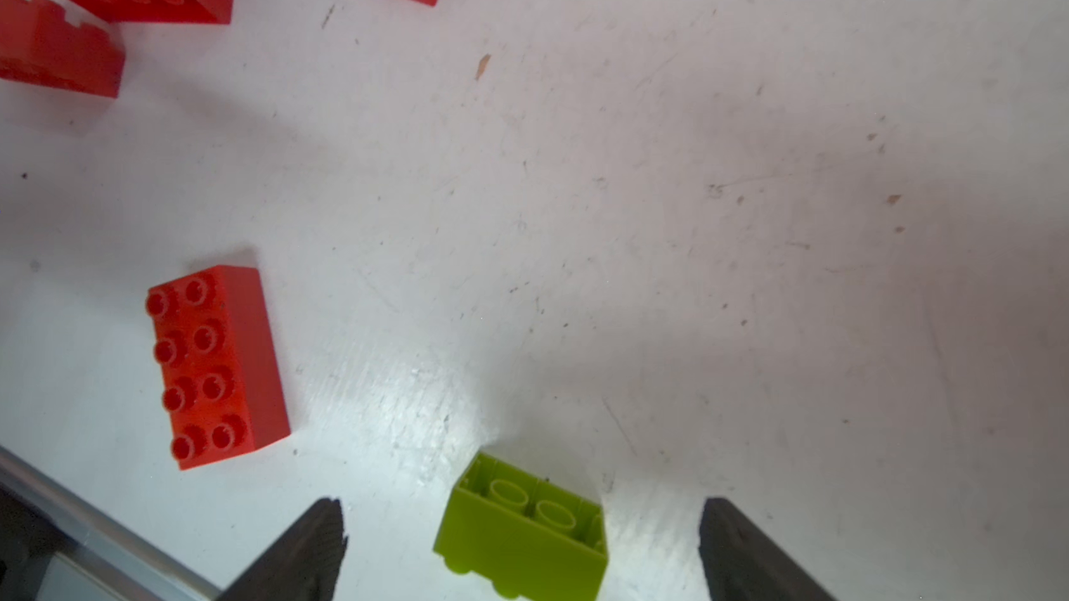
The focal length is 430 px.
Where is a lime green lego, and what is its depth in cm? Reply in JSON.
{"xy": [522, 532], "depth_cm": 12.1}
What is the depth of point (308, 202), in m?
0.171
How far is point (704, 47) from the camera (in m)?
0.150
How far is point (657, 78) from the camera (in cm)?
15.2
